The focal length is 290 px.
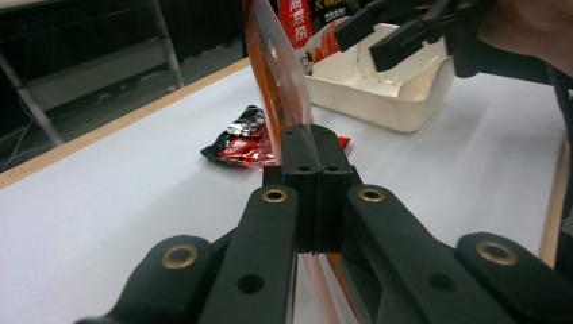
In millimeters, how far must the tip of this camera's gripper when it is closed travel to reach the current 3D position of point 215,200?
229

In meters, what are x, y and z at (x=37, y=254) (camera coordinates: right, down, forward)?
(-0.237, 0.088, 0.277)

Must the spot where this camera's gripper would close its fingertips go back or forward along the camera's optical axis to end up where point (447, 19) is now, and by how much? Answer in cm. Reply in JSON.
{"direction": "forward", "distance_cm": 10.7}

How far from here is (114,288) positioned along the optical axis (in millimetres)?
246

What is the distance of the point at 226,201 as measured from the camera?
12.34 inches

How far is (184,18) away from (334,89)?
229.3 cm

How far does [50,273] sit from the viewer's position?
0.261m

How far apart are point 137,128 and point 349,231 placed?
439 mm

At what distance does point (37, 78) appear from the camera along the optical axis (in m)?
1.413

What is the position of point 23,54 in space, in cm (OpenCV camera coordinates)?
(-140.1, -57.6, 155.4)

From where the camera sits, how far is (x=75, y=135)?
1702 mm

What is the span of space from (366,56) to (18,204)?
518mm

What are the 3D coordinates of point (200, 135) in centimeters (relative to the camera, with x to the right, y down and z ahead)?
(-12.1, -3.8, 41.5)

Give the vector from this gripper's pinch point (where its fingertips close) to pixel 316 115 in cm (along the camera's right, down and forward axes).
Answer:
(4.0, -6.5, 32.8)

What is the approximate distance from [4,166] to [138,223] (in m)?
1.712

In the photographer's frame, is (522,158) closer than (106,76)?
Yes

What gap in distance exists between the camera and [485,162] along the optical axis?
0.333 m

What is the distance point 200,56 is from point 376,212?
108.85 inches

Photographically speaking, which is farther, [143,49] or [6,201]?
[143,49]

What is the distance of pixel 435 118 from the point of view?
1.343 feet

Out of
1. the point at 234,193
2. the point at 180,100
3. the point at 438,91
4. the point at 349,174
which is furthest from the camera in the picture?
the point at 180,100

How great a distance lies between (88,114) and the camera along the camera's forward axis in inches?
74.93

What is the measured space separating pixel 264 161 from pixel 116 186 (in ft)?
0.580

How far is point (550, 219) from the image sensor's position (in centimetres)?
27.1

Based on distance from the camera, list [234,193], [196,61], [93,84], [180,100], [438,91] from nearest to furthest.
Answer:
[234,193] < [438,91] < [180,100] < [93,84] < [196,61]

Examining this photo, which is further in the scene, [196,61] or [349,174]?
[196,61]

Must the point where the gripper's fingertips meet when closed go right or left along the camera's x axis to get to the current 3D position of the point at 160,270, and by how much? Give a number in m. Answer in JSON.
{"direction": "left", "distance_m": 0.029}
